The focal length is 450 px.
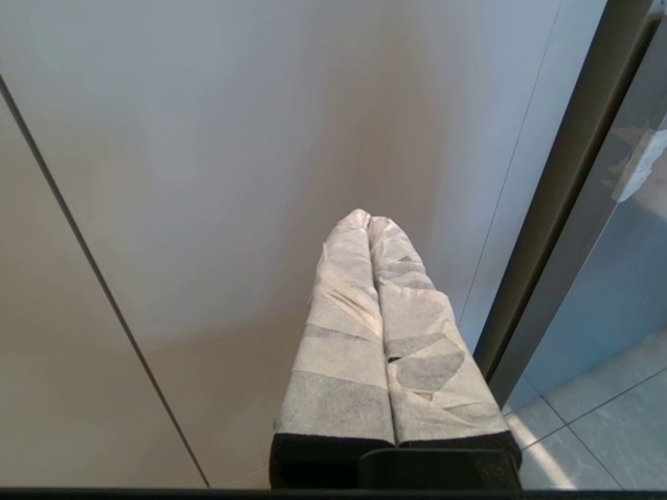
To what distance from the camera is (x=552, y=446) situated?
0.94 metres

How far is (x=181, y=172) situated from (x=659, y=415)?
112.3cm

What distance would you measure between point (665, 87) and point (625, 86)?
5.5cm

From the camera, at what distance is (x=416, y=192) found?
501mm

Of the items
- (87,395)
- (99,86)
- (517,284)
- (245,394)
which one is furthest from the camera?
(517,284)

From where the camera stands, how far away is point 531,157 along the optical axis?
563mm

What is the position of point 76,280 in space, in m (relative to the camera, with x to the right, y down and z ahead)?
(-0.212, 0.025, 0.369)

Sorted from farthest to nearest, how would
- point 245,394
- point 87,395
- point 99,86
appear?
point 245,394 > point 87,395 > point 99,86

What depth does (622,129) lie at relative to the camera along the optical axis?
523 millimetres

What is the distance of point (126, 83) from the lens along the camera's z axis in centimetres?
29.3

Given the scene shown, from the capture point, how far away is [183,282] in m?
0.42

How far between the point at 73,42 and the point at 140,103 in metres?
0.05

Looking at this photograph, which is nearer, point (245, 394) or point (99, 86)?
point (99, 86)

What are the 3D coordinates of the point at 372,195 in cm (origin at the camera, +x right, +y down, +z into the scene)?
(4.0, -5.6, 47.0)

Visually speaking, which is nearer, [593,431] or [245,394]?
[245,394]

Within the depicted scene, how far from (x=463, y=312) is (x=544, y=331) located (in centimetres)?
13.2

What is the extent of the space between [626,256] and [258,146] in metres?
0.59

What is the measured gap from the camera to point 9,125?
10.89 inches

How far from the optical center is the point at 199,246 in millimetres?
408

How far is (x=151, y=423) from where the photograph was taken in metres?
0.54

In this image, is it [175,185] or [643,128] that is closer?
[175,185]

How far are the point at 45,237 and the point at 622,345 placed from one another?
3.696ft

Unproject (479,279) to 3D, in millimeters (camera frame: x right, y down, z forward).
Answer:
(222, 45, 698)
